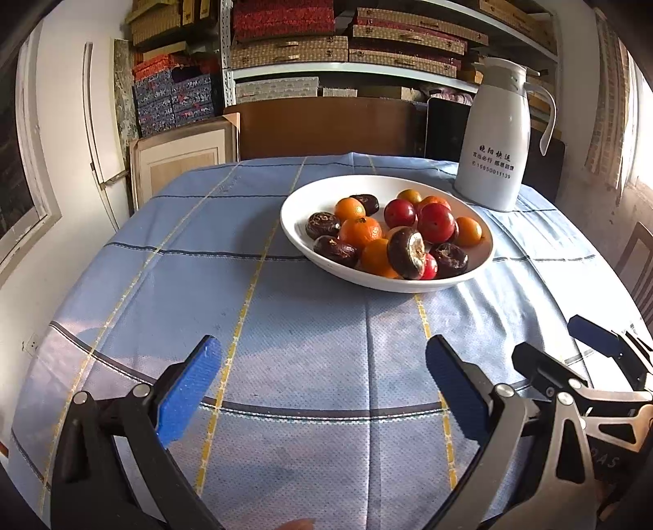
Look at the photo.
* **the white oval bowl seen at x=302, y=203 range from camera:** 320 mm
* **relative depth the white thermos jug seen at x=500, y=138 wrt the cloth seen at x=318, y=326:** 112 mm
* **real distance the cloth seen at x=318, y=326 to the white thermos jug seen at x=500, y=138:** 434 mm
